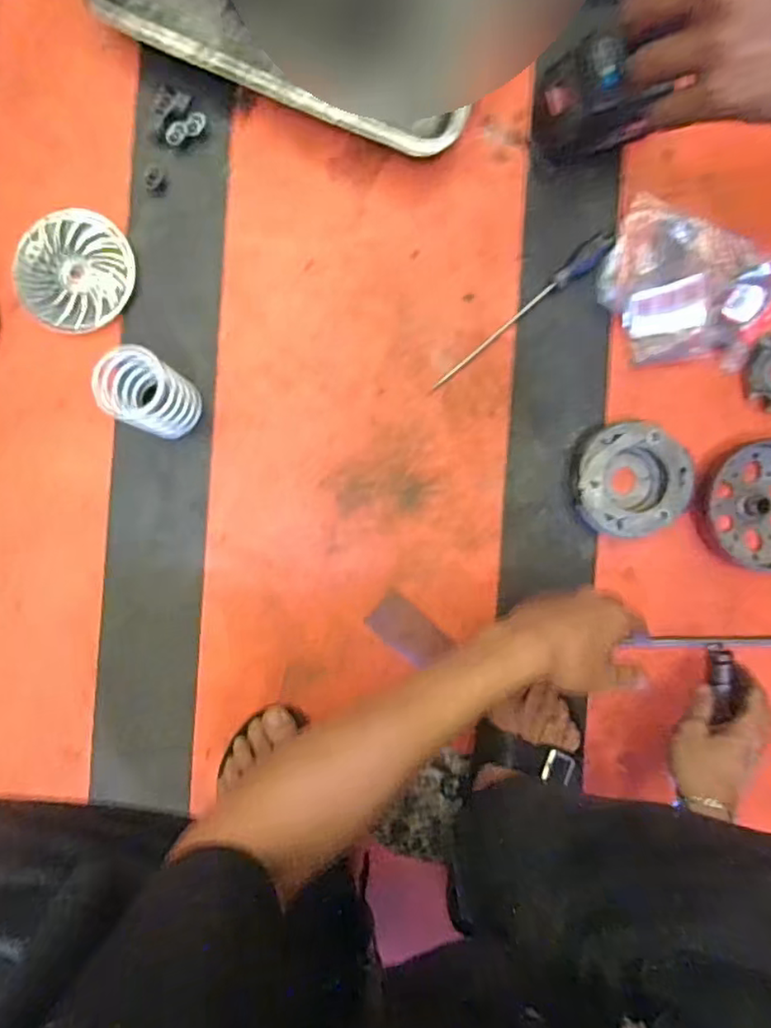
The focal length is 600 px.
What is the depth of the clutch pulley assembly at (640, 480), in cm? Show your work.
Edge pixels: (569, 480), (695, 480)
Actual span ≈ 12.8 cm
Span in the image = 695 − 569 = 126 px
Depth = focal length × actual span / span in the image = 600 × 12.8 / 126 = 61.0 cm
